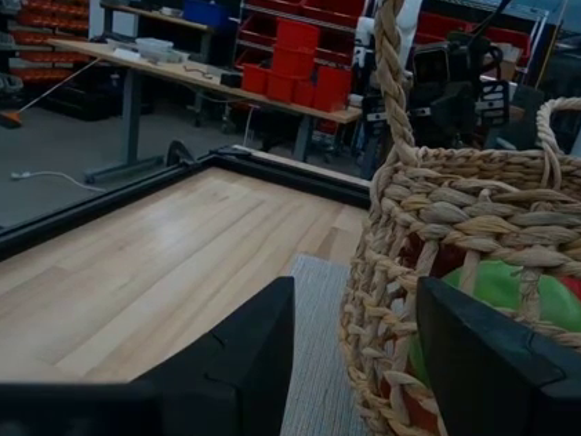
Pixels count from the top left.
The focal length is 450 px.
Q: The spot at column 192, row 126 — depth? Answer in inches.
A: 168.5
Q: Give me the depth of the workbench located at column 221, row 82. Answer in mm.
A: 2430
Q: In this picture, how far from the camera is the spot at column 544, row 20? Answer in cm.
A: 387.0
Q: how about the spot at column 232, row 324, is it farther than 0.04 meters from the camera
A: yes
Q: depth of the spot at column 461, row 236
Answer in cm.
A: 18.8
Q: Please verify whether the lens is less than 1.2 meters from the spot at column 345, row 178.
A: yes
